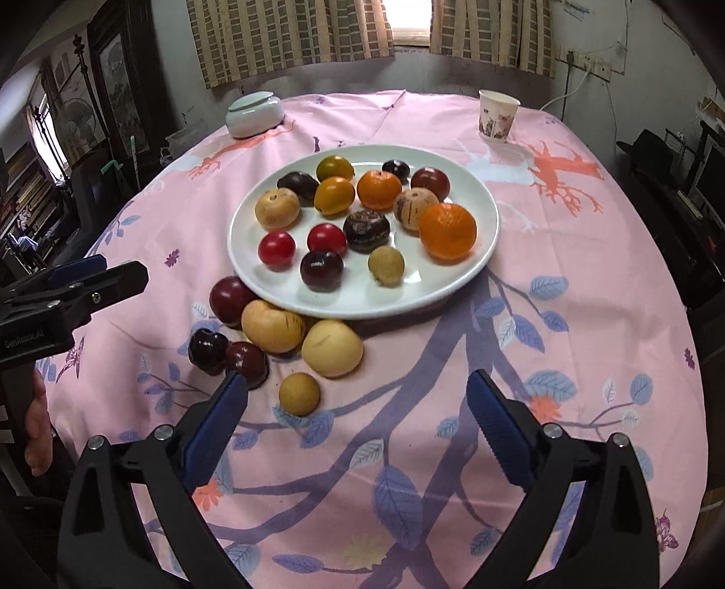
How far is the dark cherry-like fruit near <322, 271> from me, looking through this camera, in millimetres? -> 208
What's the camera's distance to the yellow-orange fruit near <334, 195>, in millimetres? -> 258
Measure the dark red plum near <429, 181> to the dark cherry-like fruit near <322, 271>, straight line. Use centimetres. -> 14.2
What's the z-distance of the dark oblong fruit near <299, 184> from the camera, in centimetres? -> 27.1
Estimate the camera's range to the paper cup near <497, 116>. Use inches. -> 13.4
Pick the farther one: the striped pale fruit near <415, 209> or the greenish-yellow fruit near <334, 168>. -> greenish-yellow fruit
